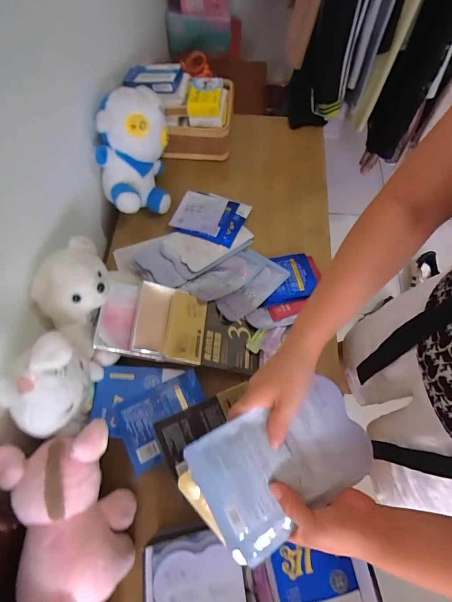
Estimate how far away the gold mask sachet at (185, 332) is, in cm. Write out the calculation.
Endpoints: (191, 295), (181, 362)
Actual size ~ 12.4 cm
Size in pixels = sqrt((191 - 181)**2 + (362 - 295)**2) = 68 px
Focal length ~ 330 px
Distance = focal length * actual size / size in pixels = 330 * 12.4 / 68 = 60.2 cm
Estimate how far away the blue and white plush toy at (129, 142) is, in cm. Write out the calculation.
Endpoints: (126, 86), (133, 213)
Actual size ~ 28.0 cm
Size in pixels = sqrt((133 - 126)**2 + (213 - 86)**2) = 127 px
Distance = focal length * actual size / size in pixels = 330 * 28.0 / 127 = 72.8 cm
